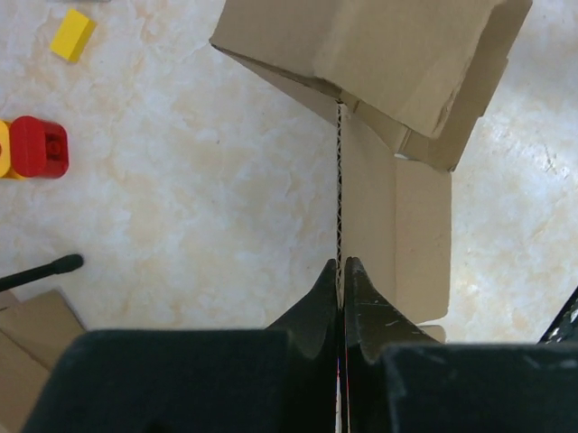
Input: side-to-side offset of the red-and-yellow block from fingertips
Answer in a sentence.
Output: The lateral offset of the red-and-yellow block from the gripper fingertips is 33.5 cm left.
Input: What's the left-right separation from the fingertips to the yellow brick? Answer in a sentence.
Output: Laterally, the yellow brick lies away from the gripper tips by 29.0 cm left.
Input: Would the gripper still be short of the yellow brick after advancing 70 cm in the direction it points? Write 1 for yes and 0 for no.
Output: 0
